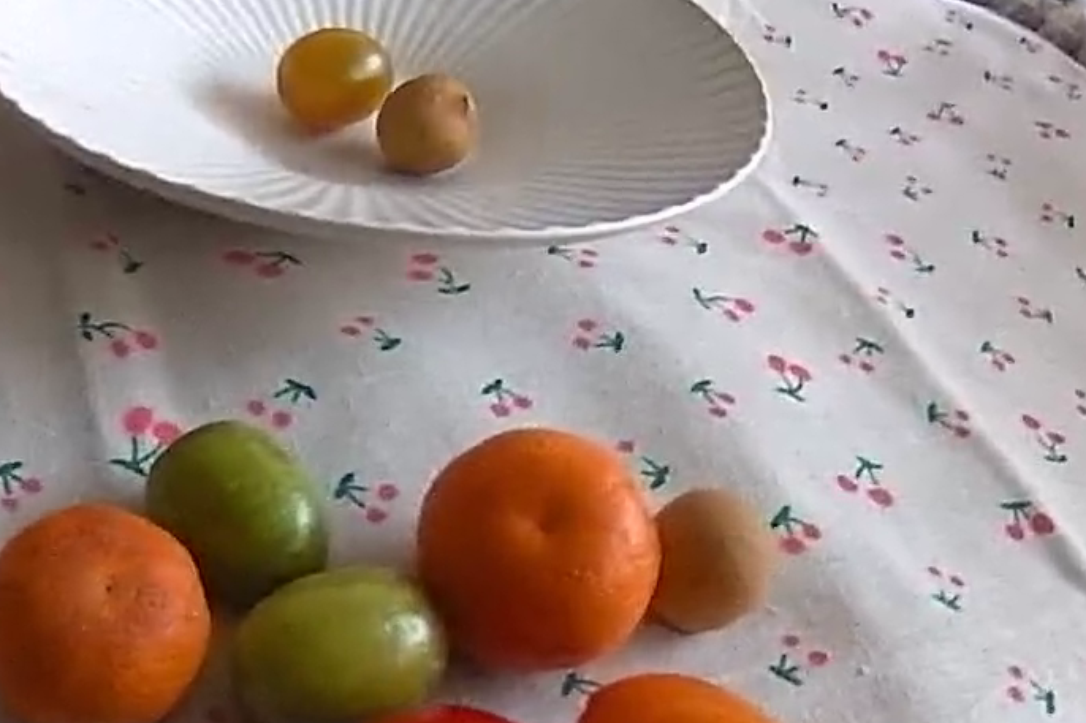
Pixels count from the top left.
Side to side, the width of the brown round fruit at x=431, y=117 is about 26 millimetres.
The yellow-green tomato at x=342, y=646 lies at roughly 183 millimetres from the camera.
